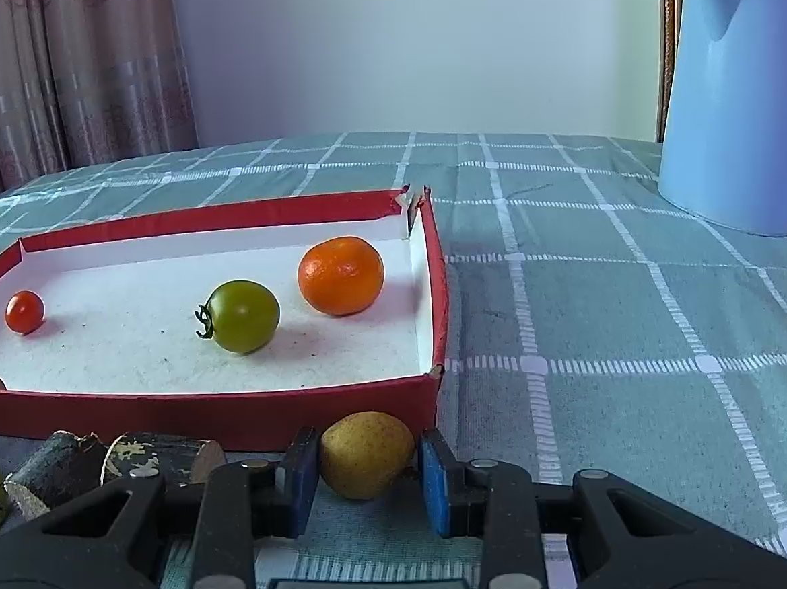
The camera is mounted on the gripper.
Panning a tight window horizontally from the green tomato near (240, 312) toward the pale blue kettle near (734, 152): is that a pan to the left or right?
right
Does a band rising from the image's bottom edge touch the pale blue kettle near (734, 152) before it touches the orange near (341, 273)?
no
If the pale blue kettle near (734, 152) and the green tomato near (240, 312) swapped places, would the pale blue kettle near (734, 152) end up farther right in the picture?
no
